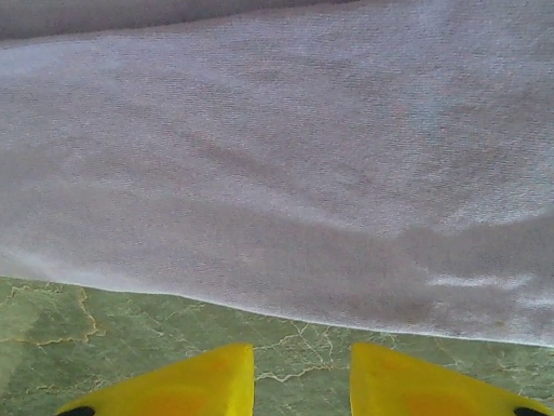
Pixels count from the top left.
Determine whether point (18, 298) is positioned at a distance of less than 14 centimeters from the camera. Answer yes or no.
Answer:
No
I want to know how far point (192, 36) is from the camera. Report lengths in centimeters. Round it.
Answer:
11 centimeters
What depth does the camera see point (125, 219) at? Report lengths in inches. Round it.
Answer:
6 inches
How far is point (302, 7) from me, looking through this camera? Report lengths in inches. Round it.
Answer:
4 inches
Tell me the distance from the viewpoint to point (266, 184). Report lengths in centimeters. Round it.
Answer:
13 centimeters
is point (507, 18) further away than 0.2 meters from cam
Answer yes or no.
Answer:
No
